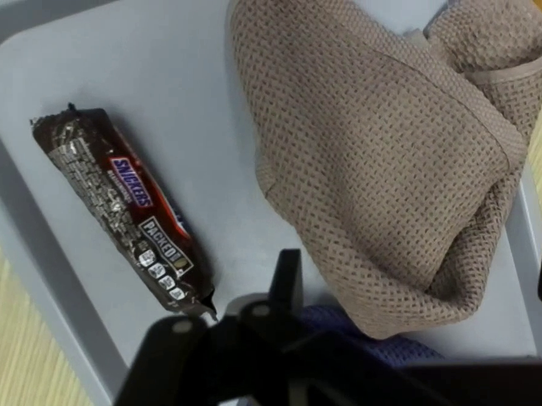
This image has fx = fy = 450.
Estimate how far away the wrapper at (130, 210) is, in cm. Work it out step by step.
Real size ≈ 3.5 cm
Endpoints: (106, 230), (160, 188)
Size in the image = √((160 − 106)² + (230 − 188)²) = 68 px
Depth = focal length × real size ÷ size in the image = 450 × 3.5 ÷ 68 = 23.2 cm
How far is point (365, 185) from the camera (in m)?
0.26
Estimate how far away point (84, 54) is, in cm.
23.7
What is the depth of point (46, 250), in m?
0.25
